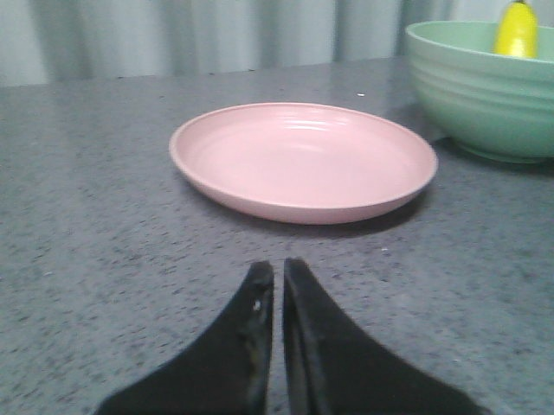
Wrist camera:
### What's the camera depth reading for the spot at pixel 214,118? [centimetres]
Around 38.2 cm

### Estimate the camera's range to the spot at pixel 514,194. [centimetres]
Around 32.5 cm

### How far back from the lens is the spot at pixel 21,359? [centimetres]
Around 18.3 cm

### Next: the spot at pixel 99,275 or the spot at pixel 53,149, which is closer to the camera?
The spot at pixel 99,275

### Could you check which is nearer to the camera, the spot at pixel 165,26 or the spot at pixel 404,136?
The spot at pixel 404,136

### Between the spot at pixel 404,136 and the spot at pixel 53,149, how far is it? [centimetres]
Around 30.2 cm

